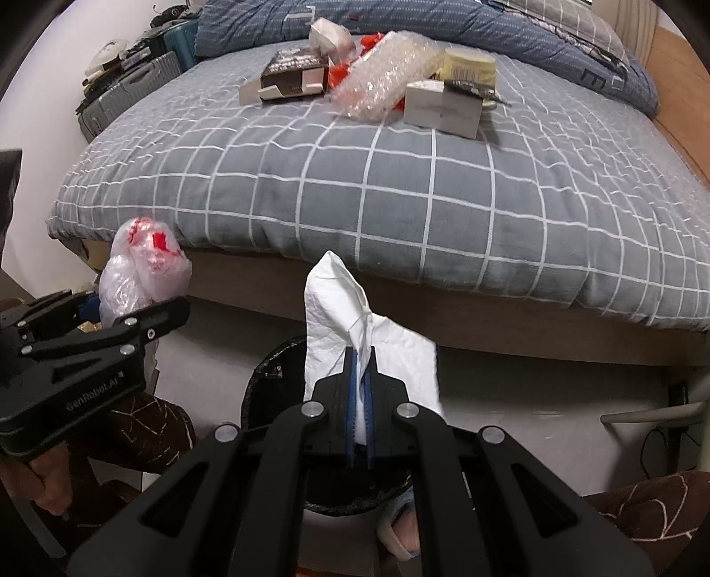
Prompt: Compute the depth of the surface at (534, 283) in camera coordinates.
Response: It's about 18.9cm away.

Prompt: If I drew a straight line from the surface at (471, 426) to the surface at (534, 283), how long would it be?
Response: Roughly 49.5cm.

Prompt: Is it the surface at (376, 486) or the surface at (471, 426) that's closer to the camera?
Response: The surface at (376, 486) is closer.

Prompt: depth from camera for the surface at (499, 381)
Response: I'd say 59.0cm.

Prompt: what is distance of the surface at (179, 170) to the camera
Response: 22.1cm.

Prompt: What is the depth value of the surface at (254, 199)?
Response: Roughly 20.8cm from the viewpoint.

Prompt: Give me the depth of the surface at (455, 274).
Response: 20.1cm, roughly.

